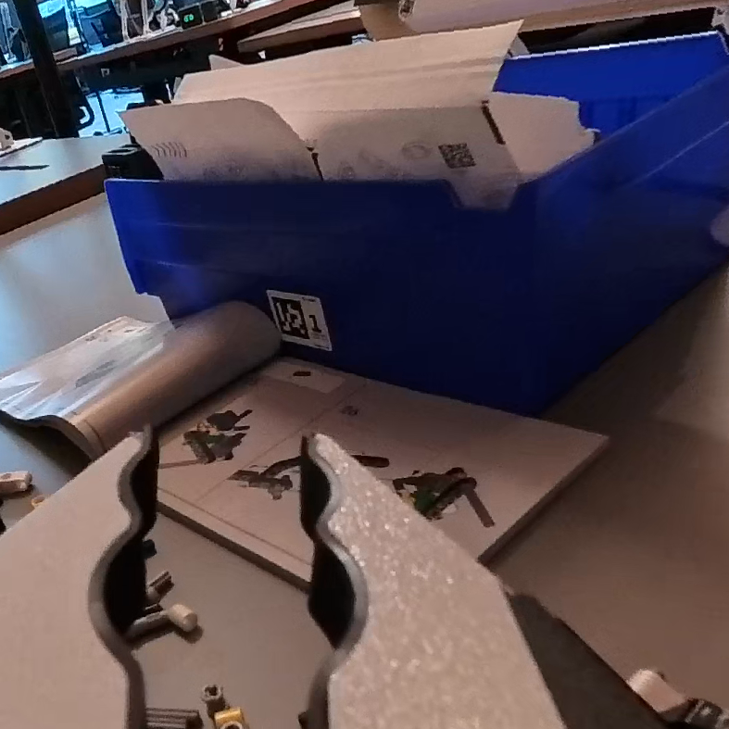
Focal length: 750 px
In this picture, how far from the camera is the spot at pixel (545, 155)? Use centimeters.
30.5 cm
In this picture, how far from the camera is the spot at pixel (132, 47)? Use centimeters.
284.1 cm
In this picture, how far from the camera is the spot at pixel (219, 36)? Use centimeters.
271.3 cm
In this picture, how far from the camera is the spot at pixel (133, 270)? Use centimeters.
48.5 cm
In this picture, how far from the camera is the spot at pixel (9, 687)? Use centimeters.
6.9 cm
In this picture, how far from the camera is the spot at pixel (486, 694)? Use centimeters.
7.7 cm
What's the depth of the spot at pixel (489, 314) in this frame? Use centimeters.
31.7 cm
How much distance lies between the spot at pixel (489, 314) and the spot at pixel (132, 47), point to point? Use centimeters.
289.9 cm
